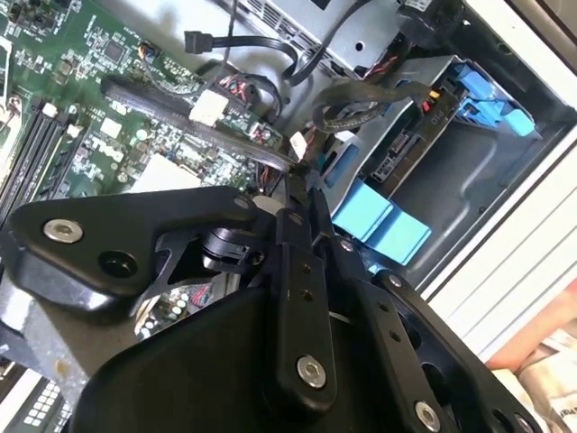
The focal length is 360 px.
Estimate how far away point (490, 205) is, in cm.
19.2
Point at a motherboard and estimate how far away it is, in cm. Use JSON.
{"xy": [73, 143], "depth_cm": 28.0}
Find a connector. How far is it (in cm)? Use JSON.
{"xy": [199, 42], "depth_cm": 24.5}
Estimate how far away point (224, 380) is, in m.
0.062
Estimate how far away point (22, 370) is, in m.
0.298
